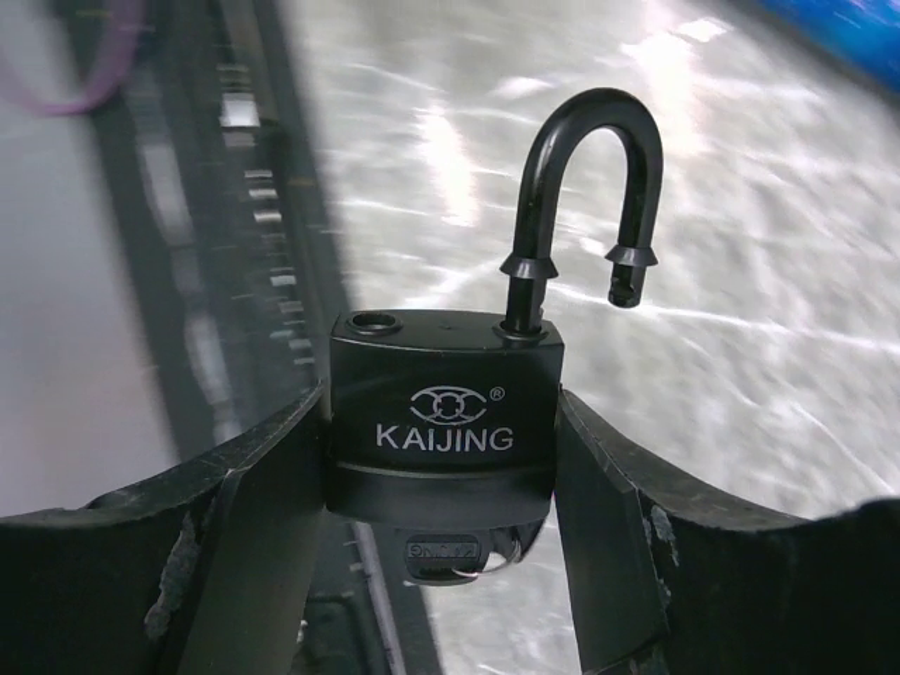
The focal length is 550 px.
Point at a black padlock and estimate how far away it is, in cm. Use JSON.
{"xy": [442, 456], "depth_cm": 12.4}
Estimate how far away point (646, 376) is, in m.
0.277
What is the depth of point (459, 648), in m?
0.326
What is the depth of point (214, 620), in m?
0.078
